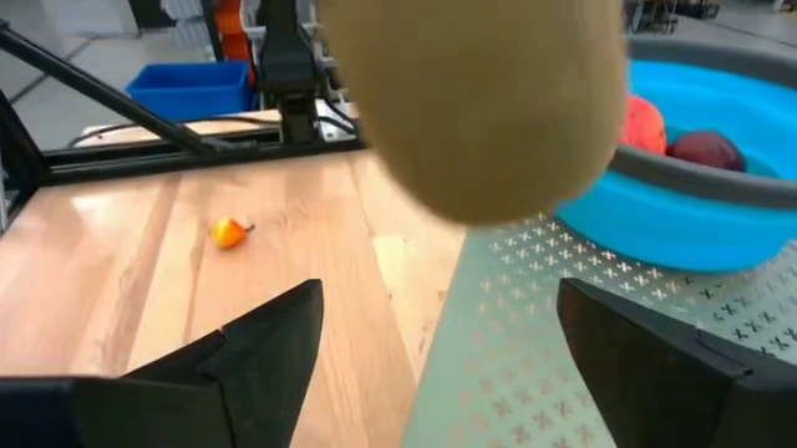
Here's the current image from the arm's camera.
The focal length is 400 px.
If the dark red ball at pixel <710, 149> were perfectly sharp in this shot, would any blur on the fruit at pixel <480, 100> come from it being in front of the focus or behind the focus?
(A) behind the focus (B) in front of the focus
=> (B) in front of the focus
To grab the fruit at pixel <480, 100> from the side while staying clear of the dark red ball at pixel <710, 149>, approach from its left or right side, camera's view?
(A) right (B) left
=> (B) left
When the fruit at pixel <480, 100> is spotted before the dark red ball at pixel <710, 149> during a straight side-to-side glance across the photo, toward which side, right or left, is the glance moving?
(A) right (B) left
=> (A) right
